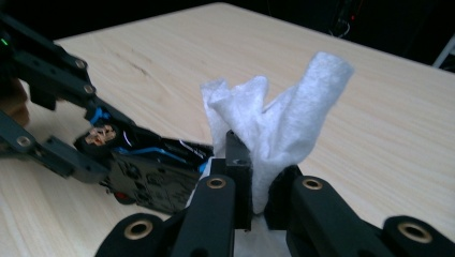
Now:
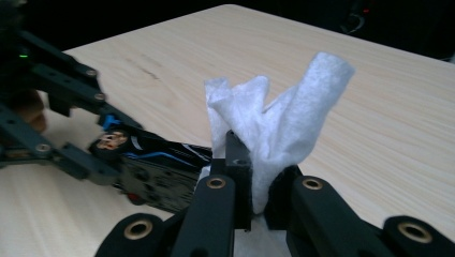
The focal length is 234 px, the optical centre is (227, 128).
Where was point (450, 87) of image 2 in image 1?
[434, 90]
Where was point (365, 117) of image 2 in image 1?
[356, 117]
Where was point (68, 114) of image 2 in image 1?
[52, 107]
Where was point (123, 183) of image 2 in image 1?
[112, 181]
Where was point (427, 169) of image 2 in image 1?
[416, 169]
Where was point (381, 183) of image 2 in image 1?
[372, 182]
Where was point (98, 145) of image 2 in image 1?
[86, 139]
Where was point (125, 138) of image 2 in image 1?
[114, 133]
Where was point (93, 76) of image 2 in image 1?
[83, 67]
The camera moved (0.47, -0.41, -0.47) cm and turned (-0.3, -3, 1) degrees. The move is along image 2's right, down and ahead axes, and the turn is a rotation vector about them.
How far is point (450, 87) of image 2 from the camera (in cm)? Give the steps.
Same point in image 1: (434, 90)
Lens distortion: small
With the camera's turn undone = (434, 90) rotated by (0.3, 3, -1) degrees = (456, 83)
Parallax in x = 456 - 450 = 6 px, too small to triangulate
Depth ≈ 30.0 cm
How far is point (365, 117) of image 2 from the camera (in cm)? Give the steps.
Same point in image 1: (356, 117)
Lens distortion: small
With the camera's turn undone = (356, 117) rotated by (0.3, 3, -1) degrees = (372, 113)
Parallax in x = 372 - 365 = 7 px, too small to triangulate
Depth ≈ 25.9 cm
